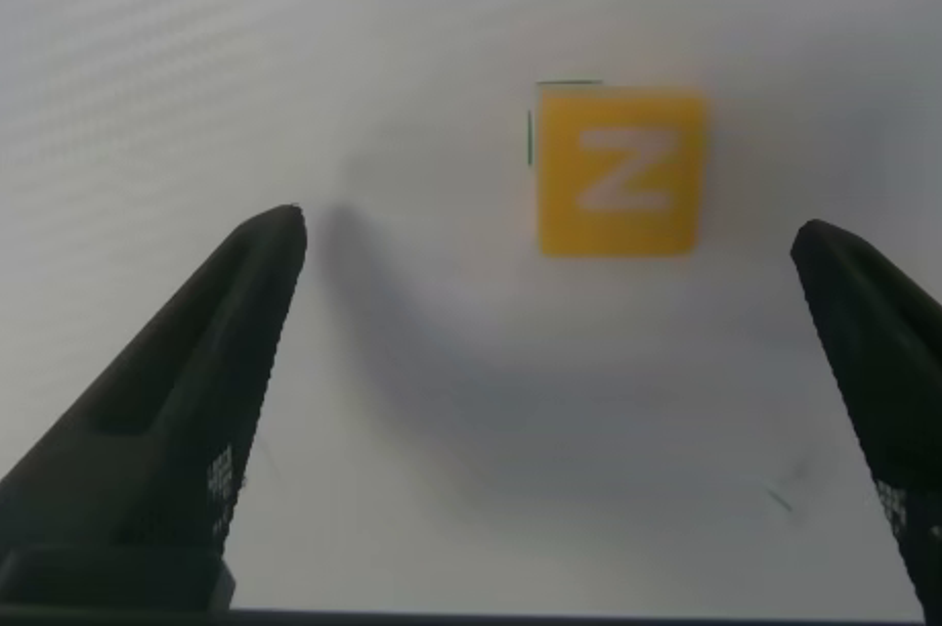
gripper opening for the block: 2.9 centimeters
